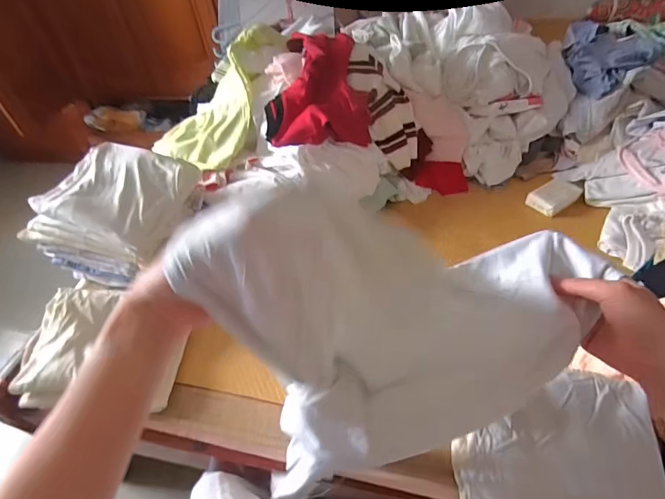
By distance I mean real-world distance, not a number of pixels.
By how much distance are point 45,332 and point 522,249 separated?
705 mm

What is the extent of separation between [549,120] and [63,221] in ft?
3.424

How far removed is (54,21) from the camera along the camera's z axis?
4.409 ft

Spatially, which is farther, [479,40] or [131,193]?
[479,40]

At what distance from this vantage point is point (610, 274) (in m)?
0.342

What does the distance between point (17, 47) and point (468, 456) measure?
1.809m

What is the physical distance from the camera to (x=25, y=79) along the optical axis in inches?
55.15

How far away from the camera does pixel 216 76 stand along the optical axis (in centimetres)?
105.0

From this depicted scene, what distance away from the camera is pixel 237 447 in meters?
0.579

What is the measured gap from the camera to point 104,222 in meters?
0.663

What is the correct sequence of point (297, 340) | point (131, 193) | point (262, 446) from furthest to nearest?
point (131, 193)
point (262, 446)
point (297, 340)

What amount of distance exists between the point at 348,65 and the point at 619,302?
2.290 feet

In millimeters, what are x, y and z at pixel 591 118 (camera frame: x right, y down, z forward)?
(595, -302, 892)

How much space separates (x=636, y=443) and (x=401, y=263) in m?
0.390

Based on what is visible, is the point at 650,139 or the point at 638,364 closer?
the point at 638,364

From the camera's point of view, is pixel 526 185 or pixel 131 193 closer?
pixel 131 193

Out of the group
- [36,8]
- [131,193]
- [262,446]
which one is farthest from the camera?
[36,8]

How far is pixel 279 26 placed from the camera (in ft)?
3.829

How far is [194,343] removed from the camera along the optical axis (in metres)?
0.632

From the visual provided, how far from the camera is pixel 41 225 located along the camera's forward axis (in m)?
0.681

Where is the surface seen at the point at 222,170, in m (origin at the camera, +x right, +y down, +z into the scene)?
(-0.238, -0.171, 0.837)

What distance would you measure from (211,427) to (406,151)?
659mm

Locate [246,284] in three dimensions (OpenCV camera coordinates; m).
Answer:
(-0.055, 0.022, 0.248)
